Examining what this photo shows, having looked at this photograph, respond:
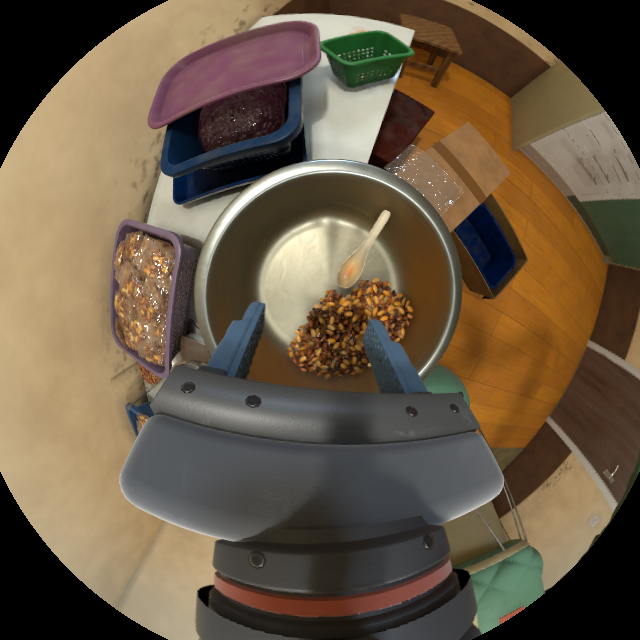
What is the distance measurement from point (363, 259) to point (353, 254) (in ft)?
0.067

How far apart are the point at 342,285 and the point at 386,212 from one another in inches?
6.38

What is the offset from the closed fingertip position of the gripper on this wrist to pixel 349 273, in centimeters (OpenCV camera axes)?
(5.9, -9.1, 24.6)

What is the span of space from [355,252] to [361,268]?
0.109ft

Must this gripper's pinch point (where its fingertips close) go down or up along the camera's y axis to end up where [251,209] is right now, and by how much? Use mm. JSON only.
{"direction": "up", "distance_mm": 152}

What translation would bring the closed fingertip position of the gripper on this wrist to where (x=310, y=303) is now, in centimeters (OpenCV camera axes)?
(-1.6, -3.5, 26.8)

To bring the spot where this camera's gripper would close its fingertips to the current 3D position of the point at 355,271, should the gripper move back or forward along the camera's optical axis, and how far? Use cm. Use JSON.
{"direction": "forward", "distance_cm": 24.1}

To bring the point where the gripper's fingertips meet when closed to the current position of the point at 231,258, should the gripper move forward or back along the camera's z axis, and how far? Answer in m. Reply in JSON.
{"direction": "forward", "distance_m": 0.151}

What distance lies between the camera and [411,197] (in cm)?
24.6

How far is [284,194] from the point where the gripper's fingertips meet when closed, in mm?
215

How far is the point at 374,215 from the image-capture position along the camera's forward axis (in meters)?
0.334

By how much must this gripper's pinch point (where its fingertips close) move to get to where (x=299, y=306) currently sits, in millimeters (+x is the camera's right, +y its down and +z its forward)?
(-38, -29, 269)

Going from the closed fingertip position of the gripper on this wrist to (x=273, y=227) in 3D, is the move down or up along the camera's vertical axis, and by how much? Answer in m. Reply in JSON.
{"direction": "up", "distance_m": 0.163}

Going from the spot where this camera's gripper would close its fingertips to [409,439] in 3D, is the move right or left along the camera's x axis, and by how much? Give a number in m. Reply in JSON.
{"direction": "right", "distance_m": 0.029}

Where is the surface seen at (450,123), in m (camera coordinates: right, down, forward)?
(0.690, -1.038, 0.626)

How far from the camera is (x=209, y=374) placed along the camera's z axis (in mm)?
60

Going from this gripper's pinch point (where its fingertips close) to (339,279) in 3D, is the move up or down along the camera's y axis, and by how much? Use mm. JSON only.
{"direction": "up", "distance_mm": 80}

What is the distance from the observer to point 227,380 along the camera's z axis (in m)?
0.060

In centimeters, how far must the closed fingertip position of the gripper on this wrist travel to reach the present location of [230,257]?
22.3

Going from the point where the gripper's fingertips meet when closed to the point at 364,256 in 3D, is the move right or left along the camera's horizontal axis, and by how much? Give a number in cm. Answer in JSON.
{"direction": "right", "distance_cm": 8.3}
